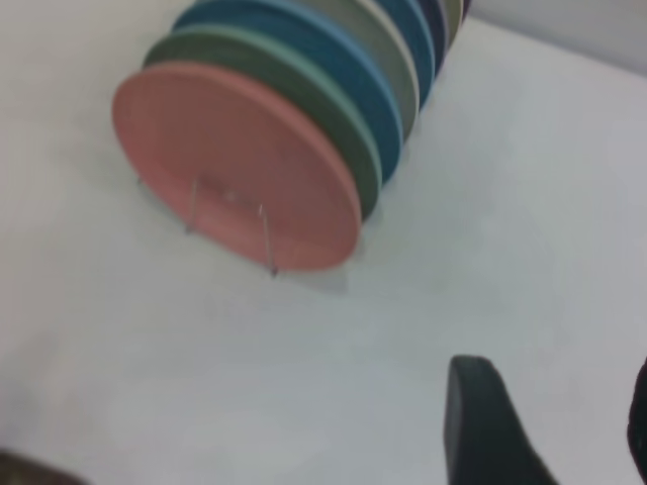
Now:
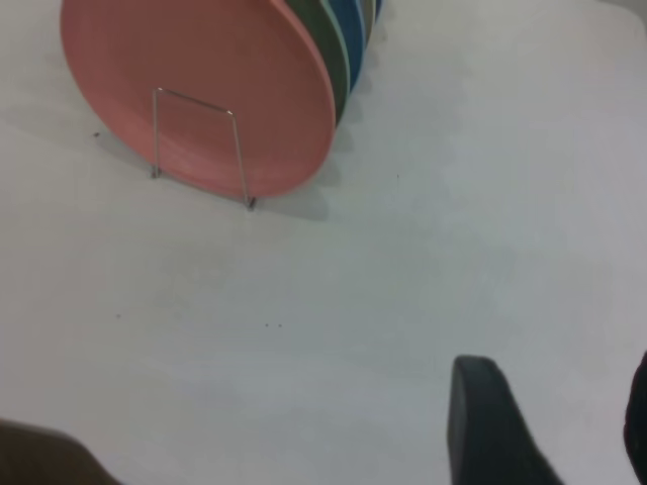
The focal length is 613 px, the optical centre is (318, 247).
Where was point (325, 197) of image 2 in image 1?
[345, 271]
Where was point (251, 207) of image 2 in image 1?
[274, 274]
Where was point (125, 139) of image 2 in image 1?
[164, 199]
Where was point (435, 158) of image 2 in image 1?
[459, 240]
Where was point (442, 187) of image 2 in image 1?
[461, 273]
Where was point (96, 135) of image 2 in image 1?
[137, 183]
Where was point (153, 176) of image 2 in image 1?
[187, 231]
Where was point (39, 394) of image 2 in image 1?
[61, 443]
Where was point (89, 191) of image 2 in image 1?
[126, 242]
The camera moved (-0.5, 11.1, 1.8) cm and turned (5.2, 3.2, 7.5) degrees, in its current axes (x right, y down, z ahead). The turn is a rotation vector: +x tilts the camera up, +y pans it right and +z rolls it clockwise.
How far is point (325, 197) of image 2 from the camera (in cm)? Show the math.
Match in image 1: (345, 271)
Lens distortion: small
Without the rotation = (345, 271) rotated by (-5.2, -3.2, -7.5) degrees = (317, 325)
Disparity in y = 325 - 197 = 128 px
Pixels from centre = 325 - 247 = 78 px
Depth = (focal length × move down - pixels from centre × move ahead) / disparity = (613 × 11.1 - 78 × 1.8) / 128 = (6804.3 - 140.4) / 128 = 6663.9 / 128 = 52.1 cm
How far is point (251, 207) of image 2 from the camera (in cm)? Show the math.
Match in image 1: (274, 274)
Lens distortion: small
Without the rotation = (274, 274) rotated by (-5.2, -3.2, -7.5) degrees = (247, 338)
Disparity in y = 338 - 207 = 131 px
Pixels from centre = 338 - 247 = 91 px
Depth = (focal length × move down - pixels from centre × move ahead) / disparity = (613 × 11.1 - 91 × 1.8) / 131 = (6804.3 - 163.8) / 131 = 6640.5 / 131 = 50.7 cm
